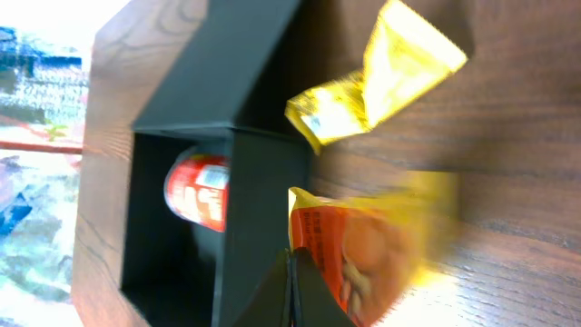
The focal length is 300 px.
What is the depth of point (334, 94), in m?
0.19
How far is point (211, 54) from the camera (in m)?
0.28
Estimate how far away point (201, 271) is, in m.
0.35
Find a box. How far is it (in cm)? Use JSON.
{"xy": [196, 268], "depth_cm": 35.9}
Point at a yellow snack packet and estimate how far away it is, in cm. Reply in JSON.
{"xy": [412, 57], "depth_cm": 16.5}
